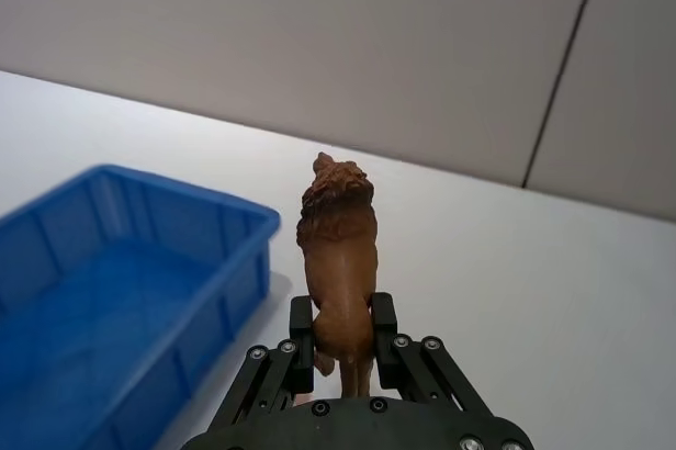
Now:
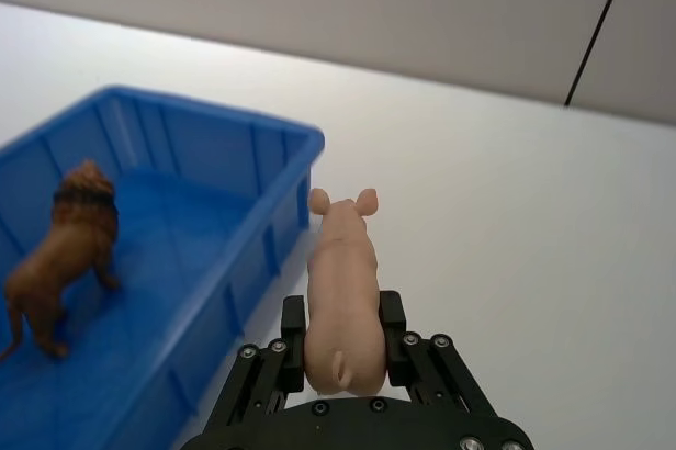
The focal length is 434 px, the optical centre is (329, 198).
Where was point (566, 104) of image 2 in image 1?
[523, 186]
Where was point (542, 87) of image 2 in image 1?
[500, 169]
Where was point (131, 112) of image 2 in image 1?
[118, 188]
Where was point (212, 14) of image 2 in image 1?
[207, 94]
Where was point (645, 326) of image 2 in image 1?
[565, 402]
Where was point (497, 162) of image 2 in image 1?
[450, 240]
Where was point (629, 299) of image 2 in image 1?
[553, 375]
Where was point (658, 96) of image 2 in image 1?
[603, 181]
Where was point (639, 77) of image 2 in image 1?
[584, 164]
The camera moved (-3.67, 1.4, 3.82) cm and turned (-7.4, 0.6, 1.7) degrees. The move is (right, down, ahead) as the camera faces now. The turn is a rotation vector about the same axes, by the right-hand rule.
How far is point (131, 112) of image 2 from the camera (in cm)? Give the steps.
In image 1: (118, 188)
Lens distortion: small
With the camera's turn undone = (118, 188) rotated by (7.4, -0.6, -1.7) degrees = (109, 138)
Disparity in y = 138 - 112 = 26 px
Pixels from centre = 138 - 198 = -60 px
Depth = (focal length * move down - pixels from centre * move ahead) / disparity = (434 * 1.4 - (-60) * 3.82) / 26 = (607.6 - (-229.2)) / 26 = 836.8 / 26 = 32.2 cm
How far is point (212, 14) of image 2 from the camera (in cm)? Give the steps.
In image 1: (207, 94)
Lens distortion: small
With the camera's turn undone = (207, 94) rotated by (7.4, -0.6, -1.7) degrees = (193, 36)
Disparity in y = 36 - 14 = 22 px
Pixels from centre = 36 - 198 = -162 px
Depth = (focal length * move down - pixels from centre * move ahead) / disparity = (434 * 1.4 - (-162) * 3.82) / 22 = (607.6 - (-618.84)) / 22 = 1226.44 / 22 = 55.7 cm
